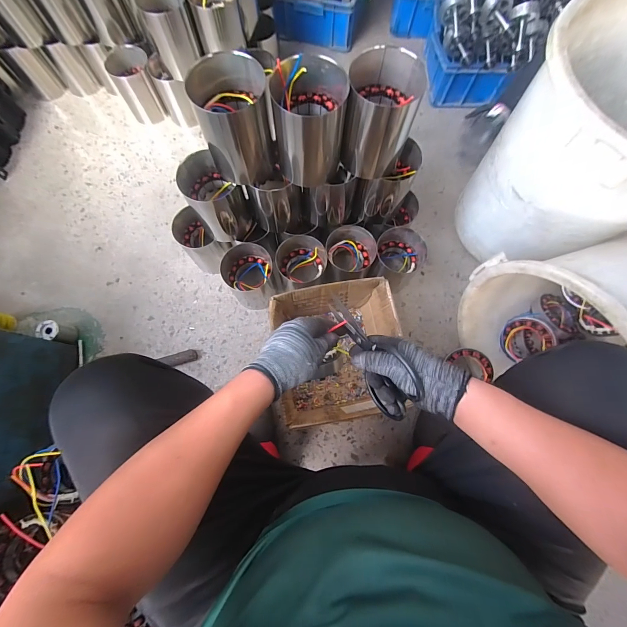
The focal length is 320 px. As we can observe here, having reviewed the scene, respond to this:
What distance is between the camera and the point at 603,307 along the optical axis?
18.69 inches

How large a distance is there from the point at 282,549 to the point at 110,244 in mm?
920

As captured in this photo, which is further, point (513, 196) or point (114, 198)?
point (114, 198)

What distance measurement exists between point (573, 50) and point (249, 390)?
90.6 cm

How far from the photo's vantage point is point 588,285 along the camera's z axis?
0.495m

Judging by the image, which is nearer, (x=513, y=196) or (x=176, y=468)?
(x=176, y=468)

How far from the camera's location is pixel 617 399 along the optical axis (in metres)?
0.398

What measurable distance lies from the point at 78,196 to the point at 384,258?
93.0 centimetres

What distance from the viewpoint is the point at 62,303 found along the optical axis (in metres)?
0.861

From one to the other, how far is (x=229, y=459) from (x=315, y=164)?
51.2 centimetres

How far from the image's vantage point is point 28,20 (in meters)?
0.861

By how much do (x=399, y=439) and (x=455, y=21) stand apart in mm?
1125

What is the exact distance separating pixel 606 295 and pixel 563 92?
32.6cm

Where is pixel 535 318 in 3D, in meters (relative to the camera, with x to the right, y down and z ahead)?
(0.539, 0.013, 0.767)

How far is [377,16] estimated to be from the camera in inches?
49.47

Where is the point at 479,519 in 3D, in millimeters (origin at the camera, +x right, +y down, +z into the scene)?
(211, 261, 400)

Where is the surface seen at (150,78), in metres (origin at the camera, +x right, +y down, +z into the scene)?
(-0.489, -0.704, 0.945)

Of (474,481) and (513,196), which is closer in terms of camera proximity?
(474,481)

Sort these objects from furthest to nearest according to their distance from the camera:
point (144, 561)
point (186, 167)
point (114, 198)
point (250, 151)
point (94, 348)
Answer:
point (114, 198) > point (94, 348) > point (186, 167) > point (250, 151) > point (144, 561)

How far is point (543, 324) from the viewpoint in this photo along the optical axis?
2.454ft

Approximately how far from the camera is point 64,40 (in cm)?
91.2

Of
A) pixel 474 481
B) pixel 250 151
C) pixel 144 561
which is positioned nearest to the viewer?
pixel 144 561

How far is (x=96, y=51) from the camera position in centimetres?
92.9
